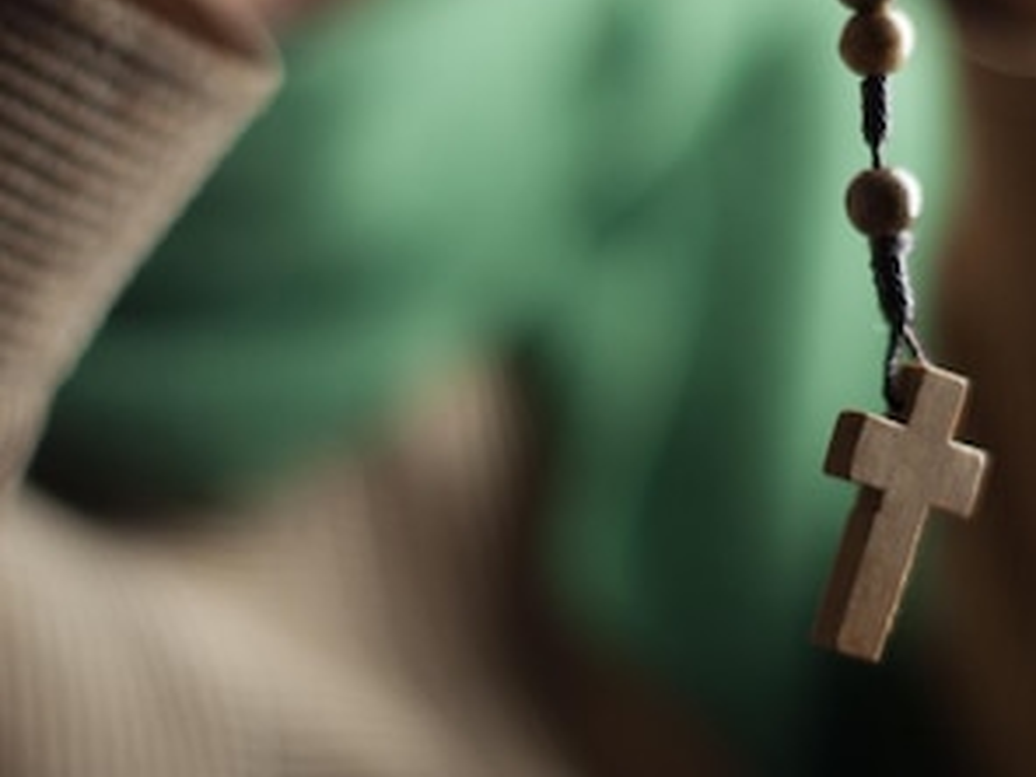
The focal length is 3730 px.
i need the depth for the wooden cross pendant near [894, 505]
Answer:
51.4 cm
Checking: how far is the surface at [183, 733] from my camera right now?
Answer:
70.9 cm
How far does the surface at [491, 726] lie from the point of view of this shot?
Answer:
76.7 cm
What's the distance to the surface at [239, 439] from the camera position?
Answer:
76.3 cm
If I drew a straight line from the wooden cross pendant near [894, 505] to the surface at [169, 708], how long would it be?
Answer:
24.1 cm
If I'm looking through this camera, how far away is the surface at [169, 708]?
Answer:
71.1 cm
